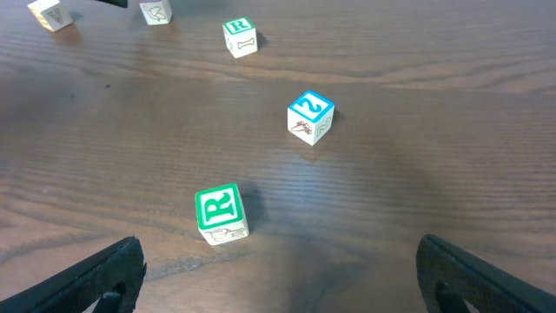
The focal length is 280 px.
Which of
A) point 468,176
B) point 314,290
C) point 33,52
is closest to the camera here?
point 314,290

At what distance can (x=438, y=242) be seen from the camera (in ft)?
0.280

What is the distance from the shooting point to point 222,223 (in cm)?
18.4

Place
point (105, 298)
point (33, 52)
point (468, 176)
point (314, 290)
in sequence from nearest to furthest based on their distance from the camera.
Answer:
point (105, 298), point (314, 290), point (468, 176), point (33, 52)

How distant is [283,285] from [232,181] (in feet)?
0.300

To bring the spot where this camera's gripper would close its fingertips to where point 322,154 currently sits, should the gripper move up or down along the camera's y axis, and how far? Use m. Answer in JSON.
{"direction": "up", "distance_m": 0.036}

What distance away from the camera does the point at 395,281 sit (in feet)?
0.611

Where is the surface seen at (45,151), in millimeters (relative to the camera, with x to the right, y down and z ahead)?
(-217, -3, 264)

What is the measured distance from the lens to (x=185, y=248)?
205 mm

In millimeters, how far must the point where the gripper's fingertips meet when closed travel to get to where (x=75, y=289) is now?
55

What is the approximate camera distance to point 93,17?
1.323ft

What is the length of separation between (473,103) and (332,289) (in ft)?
0.750

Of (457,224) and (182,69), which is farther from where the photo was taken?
(182,69)

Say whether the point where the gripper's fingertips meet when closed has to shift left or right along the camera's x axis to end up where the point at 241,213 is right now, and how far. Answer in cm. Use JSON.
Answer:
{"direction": "left", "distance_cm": 2.2}

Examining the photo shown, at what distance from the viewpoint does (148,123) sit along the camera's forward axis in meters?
0.279

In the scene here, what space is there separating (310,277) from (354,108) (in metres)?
0.165

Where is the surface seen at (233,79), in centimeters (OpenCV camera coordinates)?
(-4.6, -8.3, 31.0)

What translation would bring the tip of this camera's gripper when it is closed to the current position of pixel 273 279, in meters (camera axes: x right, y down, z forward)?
(-0.001, 0.049, 0.096)

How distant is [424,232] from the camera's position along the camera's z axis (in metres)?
0.204

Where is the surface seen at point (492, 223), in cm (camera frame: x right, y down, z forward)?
(15.9, 5.0, 20.5)

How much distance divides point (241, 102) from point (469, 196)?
0.715 ft

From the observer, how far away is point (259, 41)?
1.150ft

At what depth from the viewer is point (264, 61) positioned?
327 mm

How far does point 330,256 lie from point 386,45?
0.856ft

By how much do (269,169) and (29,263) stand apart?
191mm

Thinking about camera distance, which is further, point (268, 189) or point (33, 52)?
point (33, 52)
